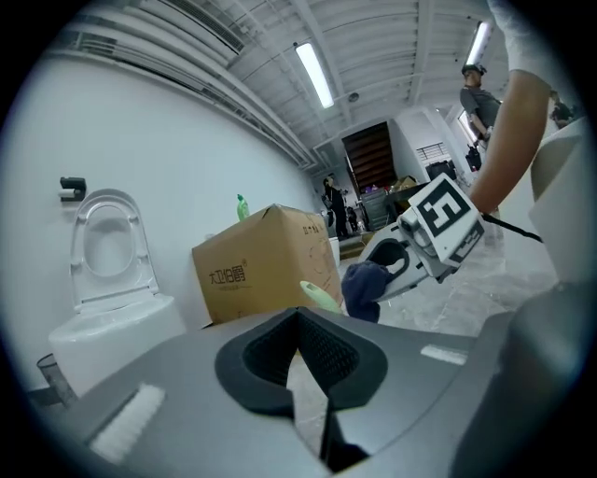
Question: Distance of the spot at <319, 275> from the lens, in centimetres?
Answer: About 63.4 centimetres

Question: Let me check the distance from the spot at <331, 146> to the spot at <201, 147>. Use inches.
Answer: About 118.4 inches

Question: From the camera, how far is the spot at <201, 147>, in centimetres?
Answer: About 107.1 centimetres

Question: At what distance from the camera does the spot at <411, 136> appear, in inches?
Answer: About 82.9 inches

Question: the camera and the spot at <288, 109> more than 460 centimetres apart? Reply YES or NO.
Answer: NO

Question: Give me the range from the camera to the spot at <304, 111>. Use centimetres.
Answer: About 211.5 centimetres

